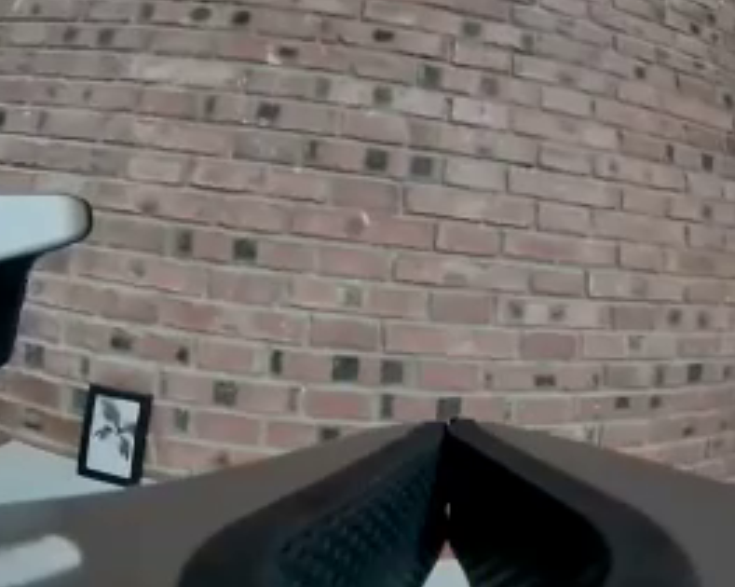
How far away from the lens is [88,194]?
673mm

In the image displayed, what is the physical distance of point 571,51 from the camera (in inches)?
27.13

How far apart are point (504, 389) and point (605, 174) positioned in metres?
0.45

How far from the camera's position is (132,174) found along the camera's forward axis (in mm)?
675

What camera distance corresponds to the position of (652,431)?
0.74 metres

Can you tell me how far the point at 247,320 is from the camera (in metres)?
0.70

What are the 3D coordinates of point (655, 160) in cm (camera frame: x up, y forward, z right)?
(26.0, 70.9, 59.0)

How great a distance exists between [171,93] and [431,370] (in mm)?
652

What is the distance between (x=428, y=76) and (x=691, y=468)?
0.99 metres

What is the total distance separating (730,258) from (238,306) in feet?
3.32

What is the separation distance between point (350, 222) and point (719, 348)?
0.83 metres

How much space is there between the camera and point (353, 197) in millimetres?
691

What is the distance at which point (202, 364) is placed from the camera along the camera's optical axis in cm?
69.7

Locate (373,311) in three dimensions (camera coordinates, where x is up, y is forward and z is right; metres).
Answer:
(-0.030, 0.703, 0.009)

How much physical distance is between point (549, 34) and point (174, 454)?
3.412ft

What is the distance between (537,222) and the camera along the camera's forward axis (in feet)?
2.31

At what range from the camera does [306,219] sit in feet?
2.26

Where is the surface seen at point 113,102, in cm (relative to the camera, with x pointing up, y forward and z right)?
(31.6, 66.5, -46.4)
